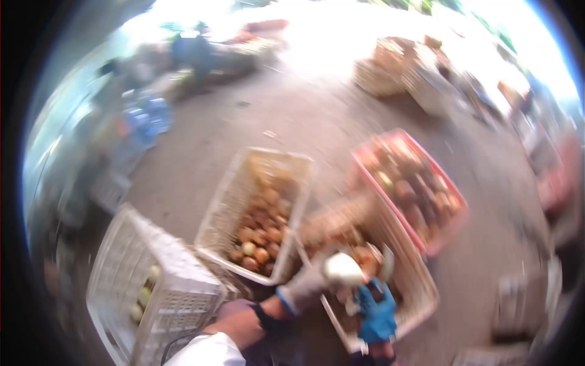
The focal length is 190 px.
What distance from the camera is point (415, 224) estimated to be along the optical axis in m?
0.666

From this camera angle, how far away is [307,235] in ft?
2.606

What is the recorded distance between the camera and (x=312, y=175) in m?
0.747

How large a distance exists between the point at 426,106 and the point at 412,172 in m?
1.044

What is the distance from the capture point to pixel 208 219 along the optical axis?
2.142ft

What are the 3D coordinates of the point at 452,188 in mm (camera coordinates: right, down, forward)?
(649, -2, 668)

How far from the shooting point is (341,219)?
762mm

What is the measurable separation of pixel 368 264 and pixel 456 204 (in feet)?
1.991

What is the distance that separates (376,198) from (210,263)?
2.261ft

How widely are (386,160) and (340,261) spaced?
0.546 m

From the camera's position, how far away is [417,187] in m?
0.668

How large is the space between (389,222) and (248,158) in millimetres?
629

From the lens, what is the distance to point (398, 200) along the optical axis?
688mm

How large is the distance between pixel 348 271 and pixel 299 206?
37.3 centimetres

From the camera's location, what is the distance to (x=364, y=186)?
74.1 centimetres

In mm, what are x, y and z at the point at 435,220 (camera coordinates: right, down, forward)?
(536, 132, 656)

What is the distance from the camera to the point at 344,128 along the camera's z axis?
3.995 feet

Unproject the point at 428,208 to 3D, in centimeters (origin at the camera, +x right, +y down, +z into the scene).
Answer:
(49.2, 8.0, 66.0)
